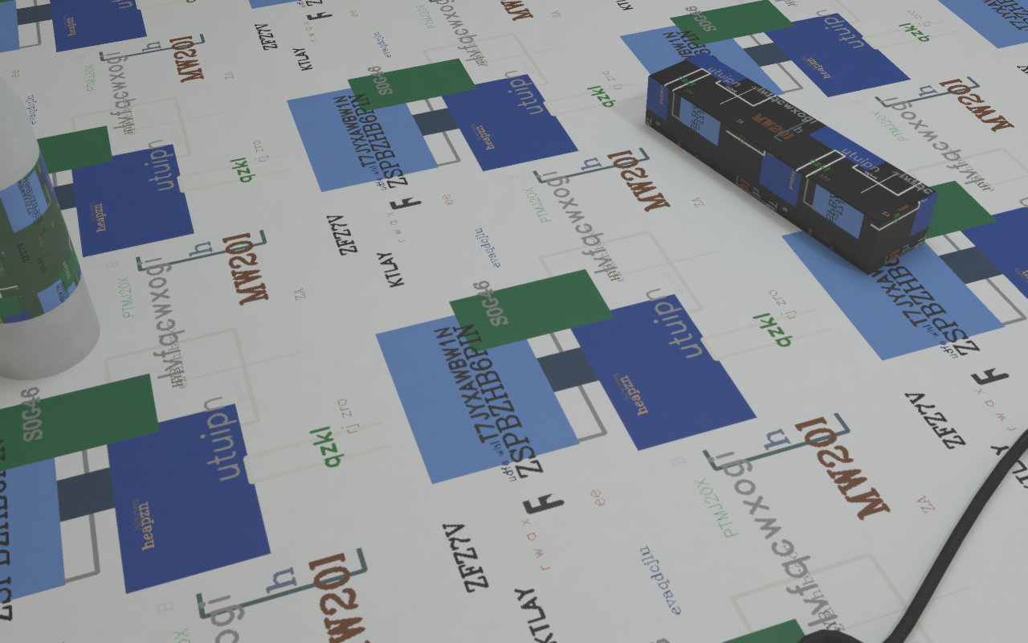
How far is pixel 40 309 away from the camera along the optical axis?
0.59m

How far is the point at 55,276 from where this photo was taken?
0.59 metres

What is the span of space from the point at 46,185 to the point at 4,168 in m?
0.03

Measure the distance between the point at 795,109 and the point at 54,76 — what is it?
502 mm

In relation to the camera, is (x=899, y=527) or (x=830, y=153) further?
(x=830, y=153)

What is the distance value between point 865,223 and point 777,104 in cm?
11.3

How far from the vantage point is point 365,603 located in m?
0.52

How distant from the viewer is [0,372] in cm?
61.8

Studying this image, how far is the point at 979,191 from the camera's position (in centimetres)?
72.3

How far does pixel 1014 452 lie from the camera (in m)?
0.56

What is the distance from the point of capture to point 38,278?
583mm

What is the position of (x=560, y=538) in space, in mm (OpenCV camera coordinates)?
(21, 98, 540)

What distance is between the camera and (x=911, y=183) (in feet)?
2.19

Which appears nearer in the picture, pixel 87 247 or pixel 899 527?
pixel 899 527

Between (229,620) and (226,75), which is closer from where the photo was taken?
(229,620)

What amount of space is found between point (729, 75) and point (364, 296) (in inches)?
10.78

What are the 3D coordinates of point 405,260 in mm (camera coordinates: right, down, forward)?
(-61, -35, 684)
